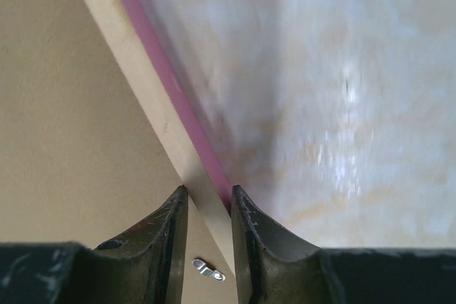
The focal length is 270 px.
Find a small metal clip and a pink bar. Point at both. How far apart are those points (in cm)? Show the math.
Small metal clip: at (199, 264), depth ≈ 18.4 cm
Pink bar: at (188, 114), depth ≈ 14.1 cm
Difference across the image ≈ 9.5 cm
Depth difference = 18.4 − 14.1 = 4.3 cm
Straight-line distance = √(difference across the image² + depth difference²) = √(9.5² + 4.3²) = 10.4 cm
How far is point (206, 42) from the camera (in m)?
0.13
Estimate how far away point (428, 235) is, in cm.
14.5
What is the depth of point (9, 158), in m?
0.19
